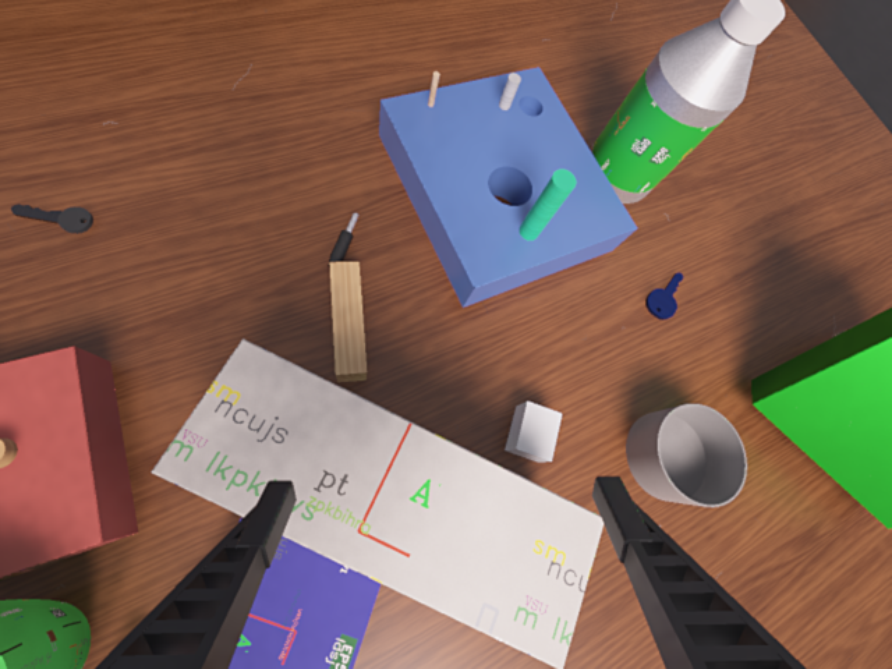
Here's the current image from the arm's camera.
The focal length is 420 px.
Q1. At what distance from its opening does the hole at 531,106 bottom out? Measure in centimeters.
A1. About 1 cm.

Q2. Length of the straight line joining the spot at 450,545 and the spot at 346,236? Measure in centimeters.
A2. About 21 cm.

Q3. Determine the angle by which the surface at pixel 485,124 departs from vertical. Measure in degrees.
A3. About 90 deg.

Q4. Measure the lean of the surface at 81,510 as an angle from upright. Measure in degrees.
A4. About 90 deg.

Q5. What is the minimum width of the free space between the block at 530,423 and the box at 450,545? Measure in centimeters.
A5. About 2 cm.

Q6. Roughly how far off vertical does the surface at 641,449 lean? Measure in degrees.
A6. About 2 deg.

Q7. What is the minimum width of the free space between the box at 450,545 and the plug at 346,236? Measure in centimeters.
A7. About 8 cm.

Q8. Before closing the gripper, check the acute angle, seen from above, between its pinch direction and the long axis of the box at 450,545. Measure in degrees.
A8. About 26 deg.

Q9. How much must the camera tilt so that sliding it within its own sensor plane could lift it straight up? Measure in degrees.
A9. About 69 deg.

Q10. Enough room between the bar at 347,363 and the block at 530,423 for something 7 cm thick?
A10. Yes.

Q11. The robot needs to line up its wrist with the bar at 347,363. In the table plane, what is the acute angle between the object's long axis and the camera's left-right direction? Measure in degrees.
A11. About 83 deg.

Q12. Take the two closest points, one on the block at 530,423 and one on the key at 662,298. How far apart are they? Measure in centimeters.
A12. About 13 cm.

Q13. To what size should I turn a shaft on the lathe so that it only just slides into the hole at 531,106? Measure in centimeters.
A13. About 2 cm.

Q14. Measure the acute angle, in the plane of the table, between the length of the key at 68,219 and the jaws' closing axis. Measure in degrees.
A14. About 2 deg.

